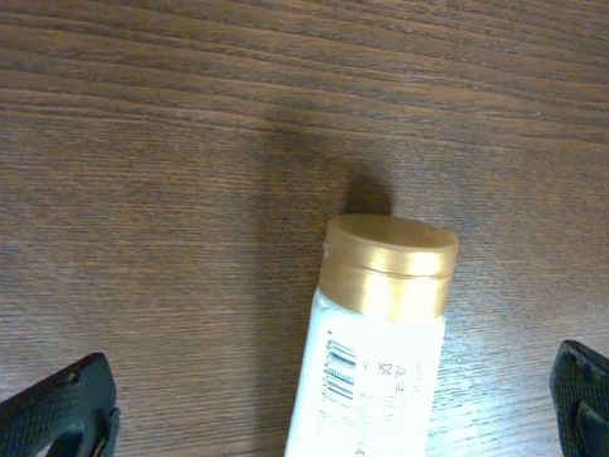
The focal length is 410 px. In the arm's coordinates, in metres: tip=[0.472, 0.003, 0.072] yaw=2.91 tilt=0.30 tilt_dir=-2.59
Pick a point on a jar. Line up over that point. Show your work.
Jar: pixel (374, 342)
Going straight down, the gripper lands at: (280, 263)
Offset right in the image ≈ 0.027 m
Offset up in the image ≈ -0.014 m
Image right, in the arm's axes = (cos(yaw), sin(yaw)) = (cos(2.91), sin(2.91)) = (-0.973, 0.230)
Image up, in the arm's axes = (-sin(yaw), cos(yaw)) = (-0.230, -0.973)
Move = offset right * image right + offset up * image up = 0.027 * (-0.973, 0.230) + (-0.014) * (-0.230, -0.973) = (-0.023, 0.020) m
Target = tip + move = (0.472, 0.003) + (-0.023, 0.020) = (0.449, 0.023) m
Distance to move = sqrt((-0.023)^2 + 0.020^2) = 0.030 m
Lined up before moving (within 0.02 m)? 0.030 >= 0.02, so no
